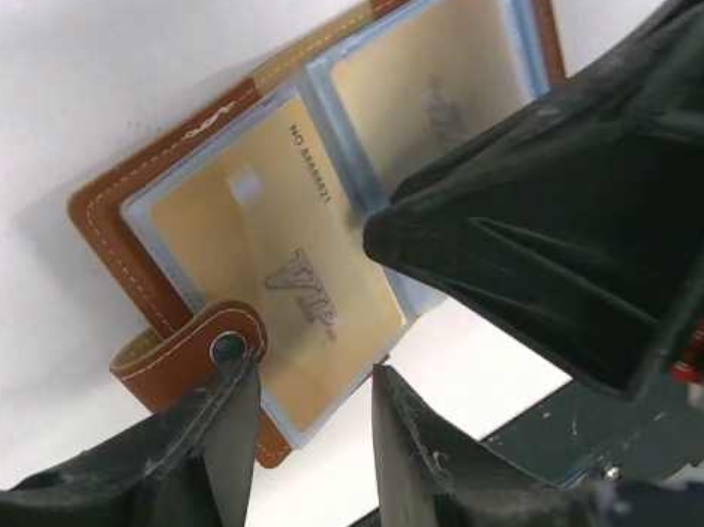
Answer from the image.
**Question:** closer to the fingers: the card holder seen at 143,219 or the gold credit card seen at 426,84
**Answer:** the card holder

